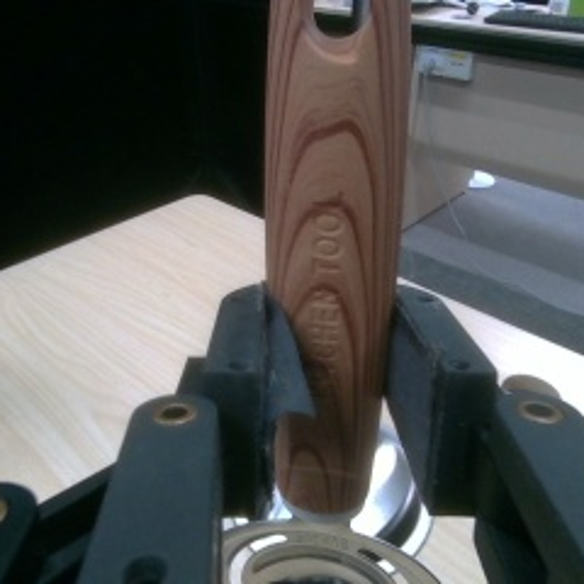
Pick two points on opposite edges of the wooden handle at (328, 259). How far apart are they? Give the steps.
Physical size ~ 2.3 cm
Edges: (266, 259), (397, 259)
Size in pixels = 397 - 266 = 131 px
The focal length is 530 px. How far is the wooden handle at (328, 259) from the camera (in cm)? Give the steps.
Distance = focal length * physical size / size in pixels = 530 * 2.3 / 131 = 9.3 cm
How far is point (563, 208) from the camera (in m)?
1.987
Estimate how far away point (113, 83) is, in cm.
120.0
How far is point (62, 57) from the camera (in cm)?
107.9
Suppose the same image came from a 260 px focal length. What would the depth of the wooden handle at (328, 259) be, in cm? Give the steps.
Distance = focal length * physical size / size in pixels = 260 * 2.3 / 131 = 4.6 cm
